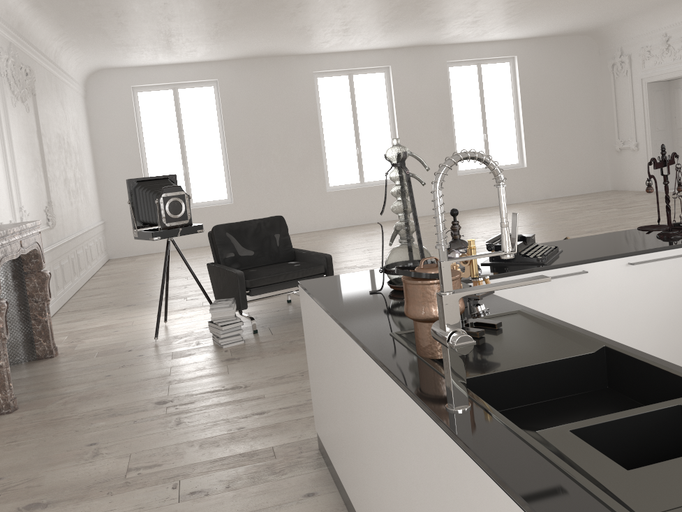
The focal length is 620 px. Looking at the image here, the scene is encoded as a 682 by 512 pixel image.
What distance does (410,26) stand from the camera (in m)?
11.3

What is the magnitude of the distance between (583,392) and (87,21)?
28.8ft

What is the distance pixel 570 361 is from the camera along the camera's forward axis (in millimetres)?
1694

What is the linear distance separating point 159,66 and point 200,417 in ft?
33.5

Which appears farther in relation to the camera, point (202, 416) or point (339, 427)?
point (202, 416)

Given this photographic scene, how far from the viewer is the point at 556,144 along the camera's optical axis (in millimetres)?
14706

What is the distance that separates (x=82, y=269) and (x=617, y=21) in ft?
39.3

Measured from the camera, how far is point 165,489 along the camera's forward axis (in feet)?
10.0

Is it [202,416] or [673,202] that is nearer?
[202,416]

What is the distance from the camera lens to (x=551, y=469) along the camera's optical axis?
1131mm

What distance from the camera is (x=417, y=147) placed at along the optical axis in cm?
1390

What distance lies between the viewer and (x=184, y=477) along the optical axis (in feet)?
10.4

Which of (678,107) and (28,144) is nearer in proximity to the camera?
(28,144)

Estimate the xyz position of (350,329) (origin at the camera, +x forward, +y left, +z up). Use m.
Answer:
(2.17, -0.03, -0.25)

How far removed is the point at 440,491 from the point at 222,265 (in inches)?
188

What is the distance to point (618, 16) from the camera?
12.6 m

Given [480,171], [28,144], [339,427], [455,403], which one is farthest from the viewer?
[480,171]

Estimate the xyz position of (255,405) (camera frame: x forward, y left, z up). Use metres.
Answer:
(3.98, 0.54, -0.94)

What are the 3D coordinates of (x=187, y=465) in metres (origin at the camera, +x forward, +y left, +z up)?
(3.28, 0.79, -1.08)

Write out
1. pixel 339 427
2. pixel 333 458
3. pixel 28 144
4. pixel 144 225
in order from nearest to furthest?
1. pixel 339 427
2. pixel 333 458
3. pixel 144 225
4. pixel 28 144

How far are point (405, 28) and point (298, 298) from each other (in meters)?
6.77

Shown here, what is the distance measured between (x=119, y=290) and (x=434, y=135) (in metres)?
8.06

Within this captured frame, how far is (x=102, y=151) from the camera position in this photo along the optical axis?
12.3 metres
